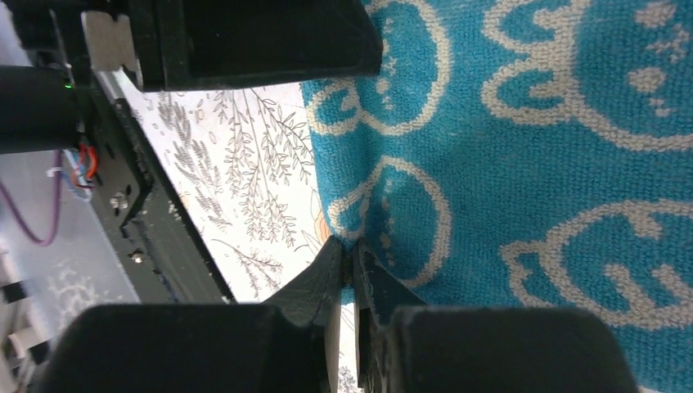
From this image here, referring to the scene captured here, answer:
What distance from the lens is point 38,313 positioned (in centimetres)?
55.8

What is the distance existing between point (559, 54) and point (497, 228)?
55mm

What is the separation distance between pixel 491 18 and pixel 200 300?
25.4cm

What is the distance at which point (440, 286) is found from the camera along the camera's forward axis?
0.133m

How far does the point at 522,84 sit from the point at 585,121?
20 mm

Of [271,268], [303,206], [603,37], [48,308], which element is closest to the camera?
[603,37]

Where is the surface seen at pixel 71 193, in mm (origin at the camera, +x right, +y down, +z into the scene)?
(-280, -3, 360)

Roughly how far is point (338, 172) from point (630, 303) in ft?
0.322

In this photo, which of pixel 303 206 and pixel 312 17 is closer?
pixel 312 17

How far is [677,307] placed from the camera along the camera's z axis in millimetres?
93

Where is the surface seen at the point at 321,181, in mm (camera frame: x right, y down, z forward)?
(-10, -6, 135)

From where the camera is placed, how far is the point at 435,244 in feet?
0.428

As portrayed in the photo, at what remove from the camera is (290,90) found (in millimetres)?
173

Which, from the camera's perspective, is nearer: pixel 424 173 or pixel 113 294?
pixel 424 173

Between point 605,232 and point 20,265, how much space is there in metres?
0.739

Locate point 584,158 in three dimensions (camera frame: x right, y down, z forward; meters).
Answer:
(0.067, -0.011, 0.099)

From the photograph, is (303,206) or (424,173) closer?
(424,173)

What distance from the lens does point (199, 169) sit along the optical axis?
22.9 centimetres

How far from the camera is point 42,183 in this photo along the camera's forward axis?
0.405 metres

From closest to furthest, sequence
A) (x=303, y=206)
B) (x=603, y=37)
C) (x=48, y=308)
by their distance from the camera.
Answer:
(x=603, y=37) < (x=303, y=206) < (x=48, y=308)

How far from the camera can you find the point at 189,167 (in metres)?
0.235

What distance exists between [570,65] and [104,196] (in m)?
0.337

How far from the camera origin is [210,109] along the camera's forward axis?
210mm
